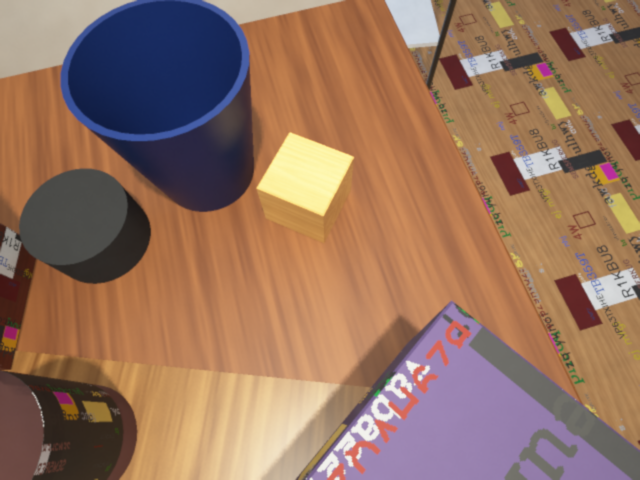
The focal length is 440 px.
Looking through the camera, the cup at pixel [165, 90] is about 22.9 cm away.
Of the spot at [114, 173] and the cylinder at pixel [85, 226], the more distant from the viewpoint is the spot at [114, 173].
The distance from the camera to the block at pixel [306, 186] is 20.9 cm.
